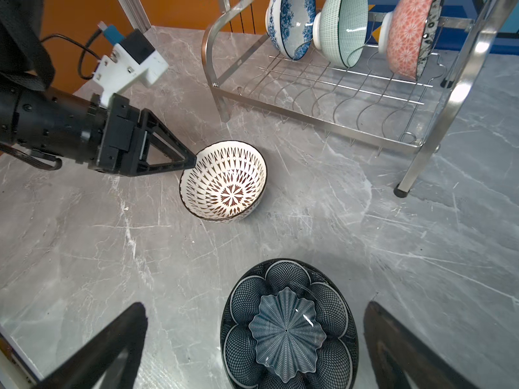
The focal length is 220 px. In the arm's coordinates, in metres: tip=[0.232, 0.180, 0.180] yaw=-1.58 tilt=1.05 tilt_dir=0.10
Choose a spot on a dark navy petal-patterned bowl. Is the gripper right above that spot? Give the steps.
Dark navy petal-patterned bowl: pixel (288, 326)
Spot straight below the gripper: (282, 331)
Offset right in the image ≈ 0.007 m
Offset up in the image ≈ 0.003 m
Image right, in the arm's axes = (cos(yaw), sin(yaw)) = (cos(-1.58), sin(-1.58)) = (-0.009, -1.000)
Image up, in the arm's axes = (-sin(yaw), cos(yaw)) = (1.000, -0.009)
Move = offset right × image right + offset up × image up = 0.007 × (-0.009, -1.000) + 0.003 × (1.000, -0.009) = (0.003, -0.007) m
Goal = tip + move = (0.232, 0.180) + (0.003, -0.007) = (0.235, 0.173) m
Length of the move = √(0.003² + (-0.007)²) = 0.008 m
Lined up (within 0.02 m)? 0.008 < 0.02, so yes
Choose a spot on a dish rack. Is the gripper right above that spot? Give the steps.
Dish rack: pixel (453, 100)
Spot straight below the gripper: (282, 331)
Offset right in the image ≈ 0.168 m
Offset up in the image ≈ 0.157 m
Image right, in the arm's axes = (cos(yaw), sin(yaw)) = (cos(-1.58), sin(-1.58)) = (-0.009, -1.000)
Image up, in the arm's axes = (-sin(yaw), cos(yaw)) = (1.000, -0.009)
Move = offset right × image right + offset up × image up = 0.168 × (-0.009, -1.000) + 0.157 × (1.000, -0.009) = (0.155, -0.169) m
Goal = tip + move = (0.232, 0.180) + (0.155, -0.169) = (0.387, 0.011) m
Length of the move = √(0.155² + (-0.169)²) = 0.229 m
Lined up (within 0.02 m)? 0.229 ≥ 0.02, so no
